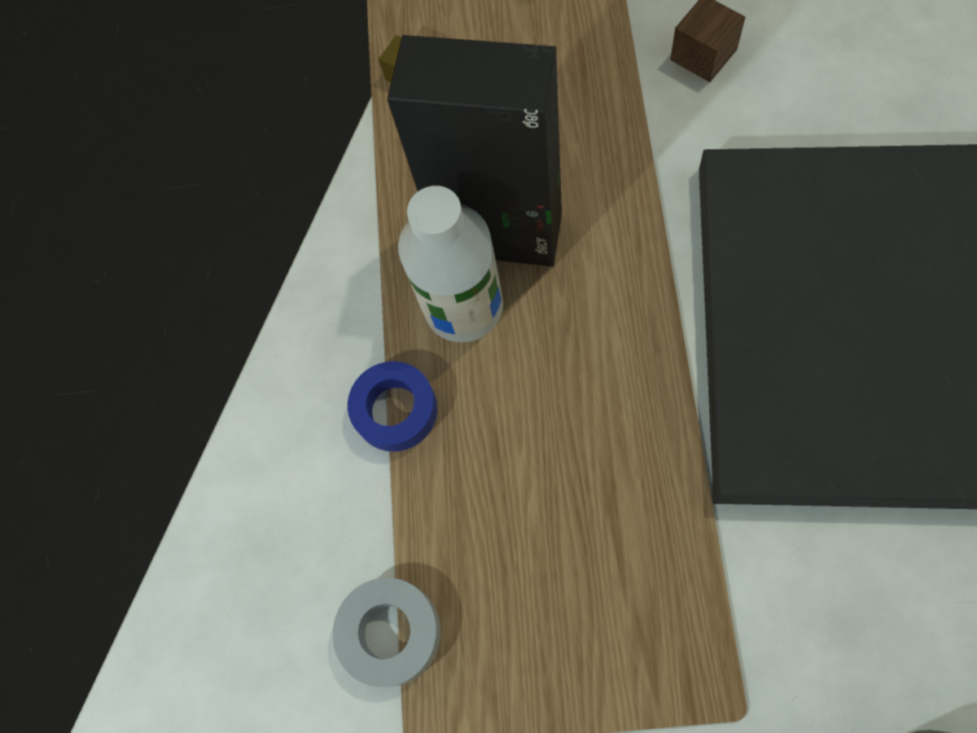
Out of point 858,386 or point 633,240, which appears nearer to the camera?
point 858,386

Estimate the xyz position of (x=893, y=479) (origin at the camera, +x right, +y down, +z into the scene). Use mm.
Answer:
(241, 67, 530)

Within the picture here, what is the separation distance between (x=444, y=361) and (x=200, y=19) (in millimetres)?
1330

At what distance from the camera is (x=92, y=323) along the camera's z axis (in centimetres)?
146.9

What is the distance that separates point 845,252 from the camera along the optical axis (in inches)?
22.82

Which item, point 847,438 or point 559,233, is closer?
point 847,438

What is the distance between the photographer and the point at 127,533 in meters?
1.346

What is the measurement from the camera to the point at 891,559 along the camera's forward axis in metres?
0.541

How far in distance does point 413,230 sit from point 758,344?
0.232 meters

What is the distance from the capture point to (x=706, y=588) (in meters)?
0.543

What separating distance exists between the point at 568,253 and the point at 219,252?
3.309ft

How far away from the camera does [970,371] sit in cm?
54.7

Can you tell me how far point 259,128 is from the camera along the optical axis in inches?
61.59

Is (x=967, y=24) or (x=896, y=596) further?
(x=967, y=24)

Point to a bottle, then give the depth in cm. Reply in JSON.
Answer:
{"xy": [451, 265], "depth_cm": 51.4}

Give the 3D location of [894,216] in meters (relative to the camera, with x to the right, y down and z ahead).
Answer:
(0.267, -0.099, 0.585)

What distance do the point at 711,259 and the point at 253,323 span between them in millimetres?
1004

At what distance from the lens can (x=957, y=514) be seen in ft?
1.792
